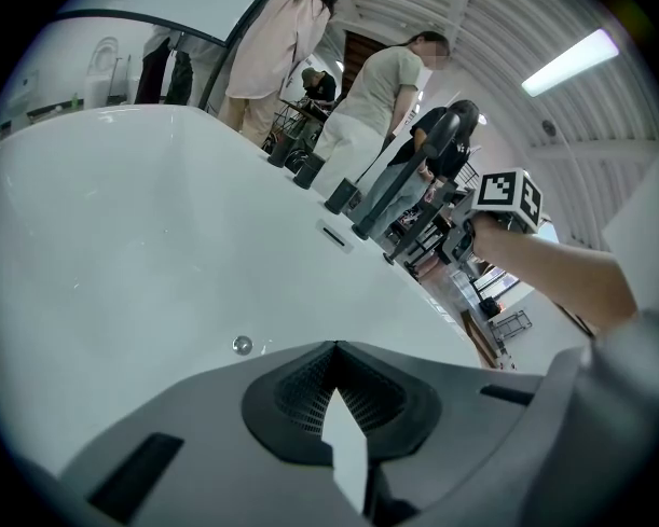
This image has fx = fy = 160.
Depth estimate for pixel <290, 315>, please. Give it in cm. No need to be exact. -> 49 centimeters
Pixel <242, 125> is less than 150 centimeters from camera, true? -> yes
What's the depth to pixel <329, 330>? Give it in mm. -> 484 millimeters
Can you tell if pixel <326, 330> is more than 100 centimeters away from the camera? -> no
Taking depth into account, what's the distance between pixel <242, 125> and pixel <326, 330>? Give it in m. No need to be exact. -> 1.11 meters
